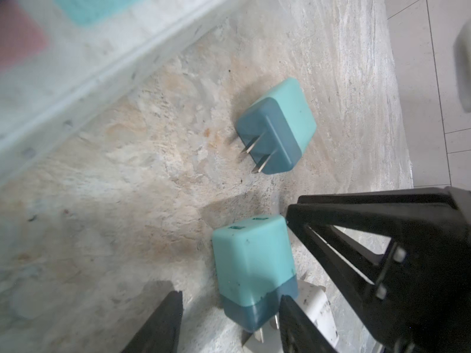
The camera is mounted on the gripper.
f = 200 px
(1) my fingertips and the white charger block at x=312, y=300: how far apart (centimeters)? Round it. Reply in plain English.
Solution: The white charger block at x=312, y=300 is located 6 cm from the end effector's fingertips.
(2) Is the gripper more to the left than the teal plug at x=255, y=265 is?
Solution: yes
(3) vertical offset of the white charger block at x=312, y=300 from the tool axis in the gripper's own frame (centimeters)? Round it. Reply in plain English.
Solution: The TCP, moving up or down in the end effector's frame to center on the white charger block at x=312, y=300, needs to go 3 cm down.
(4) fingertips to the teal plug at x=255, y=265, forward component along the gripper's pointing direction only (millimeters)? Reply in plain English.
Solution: In the gripper's forward direction, the gap from the tips to the teal plug at x=255, y=265 measures 6 mm.
